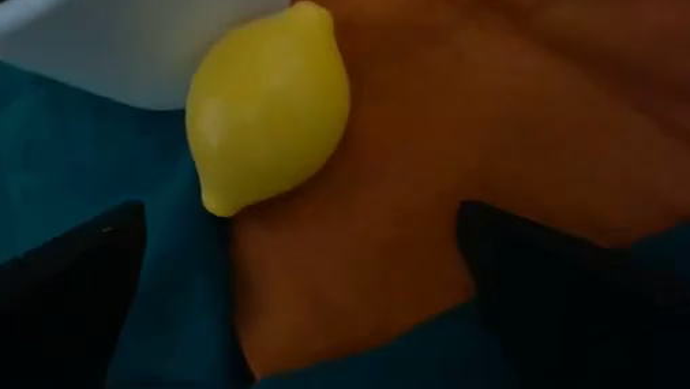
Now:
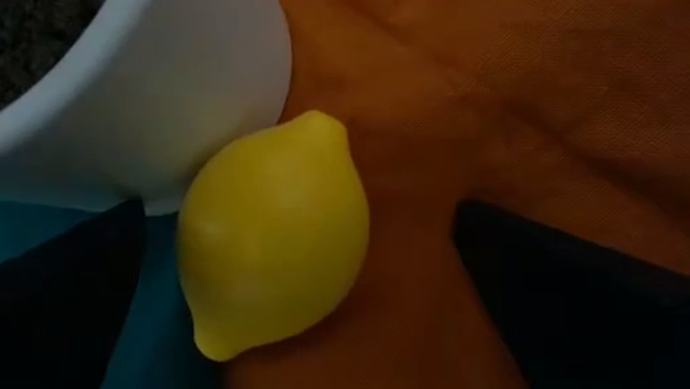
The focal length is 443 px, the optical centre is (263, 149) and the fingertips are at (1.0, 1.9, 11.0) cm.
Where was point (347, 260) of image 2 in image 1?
[332, 125]
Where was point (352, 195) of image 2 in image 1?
[335, 74]
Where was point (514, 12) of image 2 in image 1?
out of view
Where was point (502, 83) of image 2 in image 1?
out of view
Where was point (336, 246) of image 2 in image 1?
[321, 110]
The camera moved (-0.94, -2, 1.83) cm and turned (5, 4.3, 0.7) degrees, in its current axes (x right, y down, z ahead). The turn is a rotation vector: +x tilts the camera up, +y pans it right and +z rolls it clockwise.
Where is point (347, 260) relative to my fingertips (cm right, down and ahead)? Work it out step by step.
Match in image 1: (332, 125)
Lens distortion: small
Corrected for the turn = (332, 125) rotated by (-5, -4.3, -0.7) degrees = (298, 163)
Parallax in y = 163 - 260 = -97 px
Pixels from centre = 163 - 149 = 14 px
Depth = (focal length * move down - pixels from centre * move ahead) / parallax = (443 * (-2) - 14 * 1.83) / (-97) = (-886 - 25.62) / (-97) = -911.62 / (-97) = 9.4 cm
Right of the camera = (x - centre x) * depth / focal length = (347 - 263) * 9.4 / 443 = 1.8 cm
Down from the camera = (y - centre y) * depth / focal length = (260 - 149) * 9.4 / 443 = 2.4 cm
Offset = (right, down, depth) - fingertips = (1.8, 2.4, 9.4) - (1.0, 1.9, 11.0) = (0.8, 0.5, -1.6) cm
Would closing now pinch that exact spot? yes
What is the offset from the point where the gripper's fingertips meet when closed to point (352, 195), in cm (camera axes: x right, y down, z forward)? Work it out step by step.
Match in image 1: (335, 74)
Lens distortion: small
Corrected for the turn = (335, 74) rotated by (-5, -4.3, -0.7) degrees = (300, 113)
Parallax in y = 113 - 195 = -82 px
Pixels from centre = 113 - 149 = -36 px
Depth = (focal length * move down - pixels from centre * move ahead) / parallax = (443 * (-2) - (-36) * 1.83) / (-82) = (-886 - (-65.88)) / (-82) = -820.12 / (-82) = 10.0 cm
Right of the camera = (x - centre x) * depth / focal length = (352 - 263) * 10.0 / 443 = 2.0 cm
Down from the camera = (y - centre y) * depth / focal length = (195 - 149) * 10.0 / 443 = 1.0 cm
Offset = (right, down, depth) - fingertips = (2.0, 1.0, 10.0) - (1.0, 1.9, 11.0) = (1.0, -0.9, -1.0) cm
Would closing now pinch that exact spot? maybe
